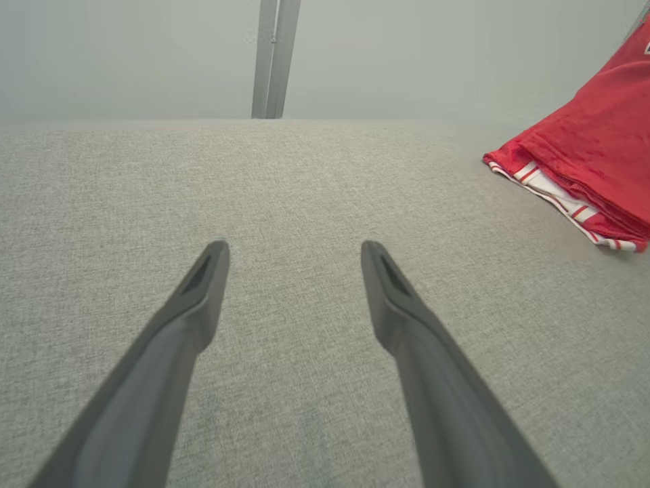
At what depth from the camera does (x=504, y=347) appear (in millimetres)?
212

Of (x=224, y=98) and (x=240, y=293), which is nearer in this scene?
(x=240, y=293)

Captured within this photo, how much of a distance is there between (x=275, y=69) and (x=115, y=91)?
0.30m

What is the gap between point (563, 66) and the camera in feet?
3.16

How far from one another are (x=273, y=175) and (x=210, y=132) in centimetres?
10.5

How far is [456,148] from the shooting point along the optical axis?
431 mm

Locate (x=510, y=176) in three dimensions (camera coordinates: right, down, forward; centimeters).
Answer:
(20.6, -7.6, 38.9)

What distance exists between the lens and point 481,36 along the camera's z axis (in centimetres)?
79.3

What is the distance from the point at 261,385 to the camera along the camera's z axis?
0.507 ft

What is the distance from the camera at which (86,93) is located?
0.51 meters

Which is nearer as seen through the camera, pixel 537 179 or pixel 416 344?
pixel 416 344

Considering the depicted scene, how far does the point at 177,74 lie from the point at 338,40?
327 mm

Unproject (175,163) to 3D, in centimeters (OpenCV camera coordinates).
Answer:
(-12.7, -6.9, 26.6)

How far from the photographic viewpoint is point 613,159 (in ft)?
1.14

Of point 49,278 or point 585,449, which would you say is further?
point 585,449

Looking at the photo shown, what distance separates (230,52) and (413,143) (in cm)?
39.5

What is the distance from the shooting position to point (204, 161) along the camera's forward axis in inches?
10.91
